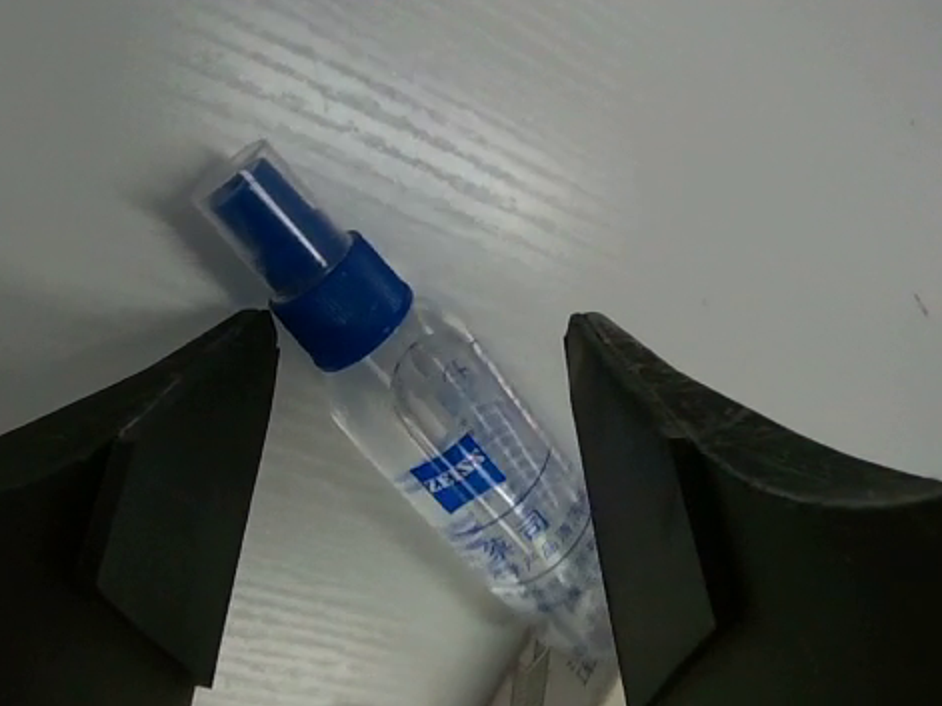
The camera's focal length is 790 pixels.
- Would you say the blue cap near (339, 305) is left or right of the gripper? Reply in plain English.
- From the hand's current position, the blue cap near (339, 305) is to the left.
